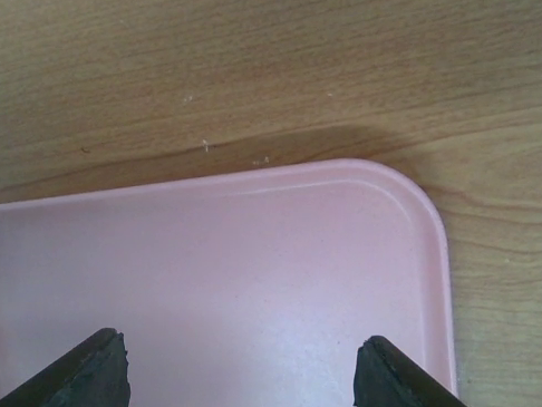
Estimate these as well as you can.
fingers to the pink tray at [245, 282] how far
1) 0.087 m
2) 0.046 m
1) 0.087 m
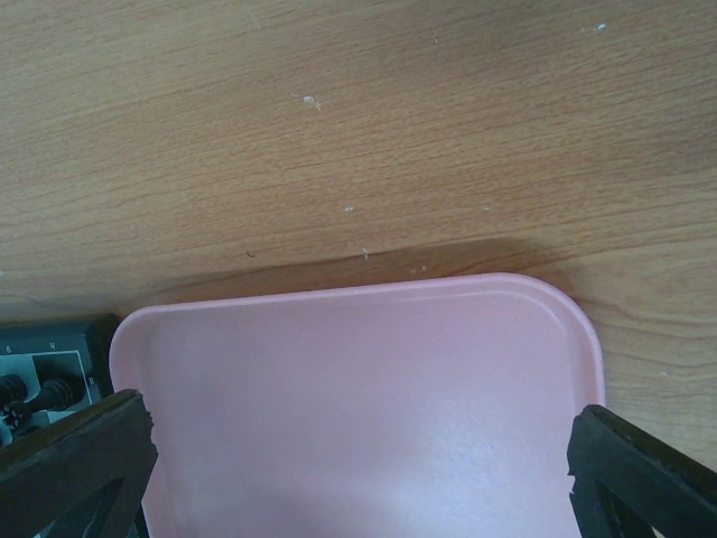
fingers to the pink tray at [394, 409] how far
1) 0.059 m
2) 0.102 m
2) 0.102 m
